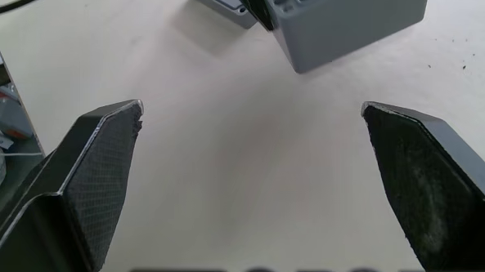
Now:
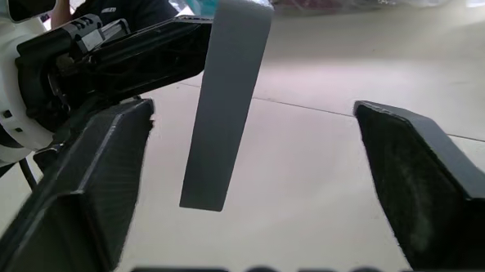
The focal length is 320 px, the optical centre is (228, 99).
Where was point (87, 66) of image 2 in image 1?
out of view
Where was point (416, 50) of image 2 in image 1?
out of view
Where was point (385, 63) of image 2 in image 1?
out of view
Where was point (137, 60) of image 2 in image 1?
out of view
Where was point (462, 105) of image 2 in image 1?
out of view
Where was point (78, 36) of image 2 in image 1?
out of view
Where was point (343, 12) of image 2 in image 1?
out of view
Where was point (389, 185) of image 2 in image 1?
on the gripper
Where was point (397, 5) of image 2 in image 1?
out of view
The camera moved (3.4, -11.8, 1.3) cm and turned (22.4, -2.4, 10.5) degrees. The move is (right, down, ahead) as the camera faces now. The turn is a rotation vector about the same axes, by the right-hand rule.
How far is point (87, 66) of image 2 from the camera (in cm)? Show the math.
Same point in image 1: out of view, so can't triangulate
Estimated depth ≈ 14.9 cm
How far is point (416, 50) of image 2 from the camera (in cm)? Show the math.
Same point in image 1: out of view, so can't triangulate
Estimated depth ≈ 30.7 cm
